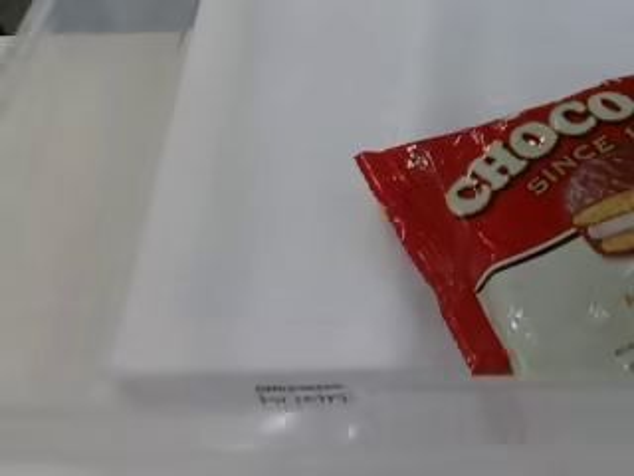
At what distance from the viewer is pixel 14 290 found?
1.260 ft

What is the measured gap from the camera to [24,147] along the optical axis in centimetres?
46.8

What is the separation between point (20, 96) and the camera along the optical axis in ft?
1.682

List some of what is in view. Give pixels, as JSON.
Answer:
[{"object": "white block", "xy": [278, 199]}, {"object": "red snack packet", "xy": [516, 276]}]

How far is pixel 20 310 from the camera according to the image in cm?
37.4

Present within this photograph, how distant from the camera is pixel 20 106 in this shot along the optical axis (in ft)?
1.656

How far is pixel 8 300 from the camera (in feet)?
1.248

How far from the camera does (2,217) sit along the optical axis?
426 mm

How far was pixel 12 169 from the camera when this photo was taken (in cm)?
45.6
